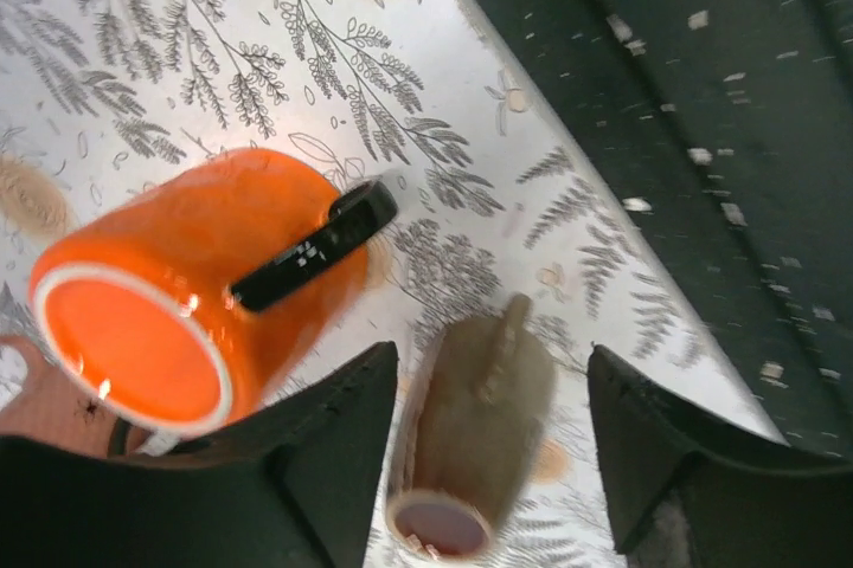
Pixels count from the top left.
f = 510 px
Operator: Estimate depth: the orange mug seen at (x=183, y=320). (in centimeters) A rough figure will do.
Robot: 15 centimeters
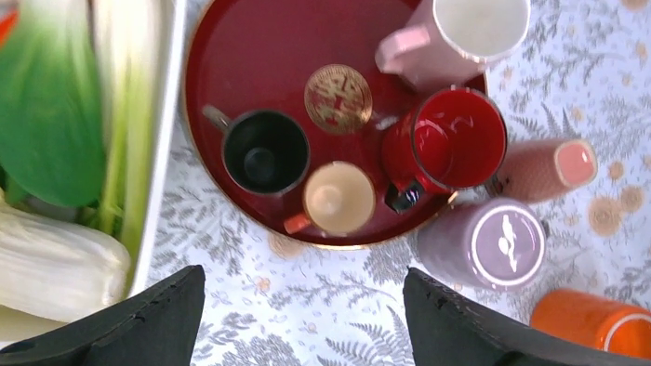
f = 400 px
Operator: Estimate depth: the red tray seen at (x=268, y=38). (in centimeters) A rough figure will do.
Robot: 40 centimeters
